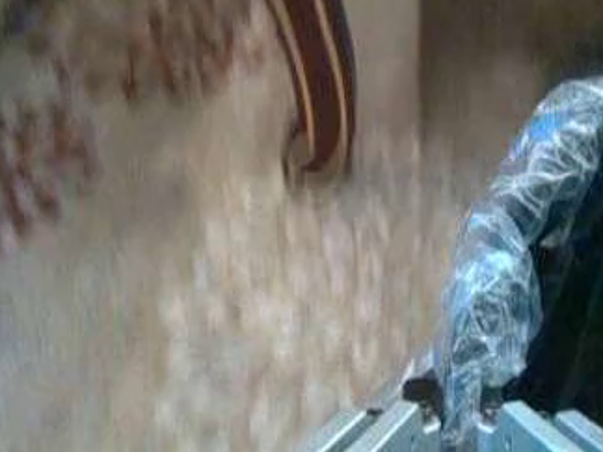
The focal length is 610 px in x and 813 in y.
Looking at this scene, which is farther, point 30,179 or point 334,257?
point 30,179

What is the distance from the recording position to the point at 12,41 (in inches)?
41.12

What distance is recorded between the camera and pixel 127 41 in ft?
3.347

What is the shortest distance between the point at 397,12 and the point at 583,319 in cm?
81.9

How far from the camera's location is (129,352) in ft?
2.306

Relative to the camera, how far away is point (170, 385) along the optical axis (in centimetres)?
67.2

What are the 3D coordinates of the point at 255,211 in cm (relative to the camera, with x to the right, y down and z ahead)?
(-5.4, -1.6, 79.7)

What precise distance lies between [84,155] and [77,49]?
0.197 m

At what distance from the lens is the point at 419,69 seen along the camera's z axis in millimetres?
907

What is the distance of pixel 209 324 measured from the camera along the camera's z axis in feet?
2.328

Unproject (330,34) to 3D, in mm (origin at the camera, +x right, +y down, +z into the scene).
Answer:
(33, -159, 663)

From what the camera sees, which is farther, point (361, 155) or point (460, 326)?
point (361, 155)

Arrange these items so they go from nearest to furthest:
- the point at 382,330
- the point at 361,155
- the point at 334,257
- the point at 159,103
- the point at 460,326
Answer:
the point at 460,326 → the point at 382,330 → the point at 334,257 → the point at 361,155 → the point at 159,103

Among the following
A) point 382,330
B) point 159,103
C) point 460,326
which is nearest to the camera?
point 460,326

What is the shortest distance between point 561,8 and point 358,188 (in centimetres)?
46.4

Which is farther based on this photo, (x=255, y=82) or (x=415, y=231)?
(x=255, y=82)

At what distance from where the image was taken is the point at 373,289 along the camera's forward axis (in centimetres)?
70.8

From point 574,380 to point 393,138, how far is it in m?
0.616

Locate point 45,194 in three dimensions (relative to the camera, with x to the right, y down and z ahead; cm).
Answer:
(-32.2, -3.3, 85.6)

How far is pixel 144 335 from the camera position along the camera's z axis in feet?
2.338

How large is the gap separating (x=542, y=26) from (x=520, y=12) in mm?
46

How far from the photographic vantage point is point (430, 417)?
158mm

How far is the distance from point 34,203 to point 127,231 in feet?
0.434
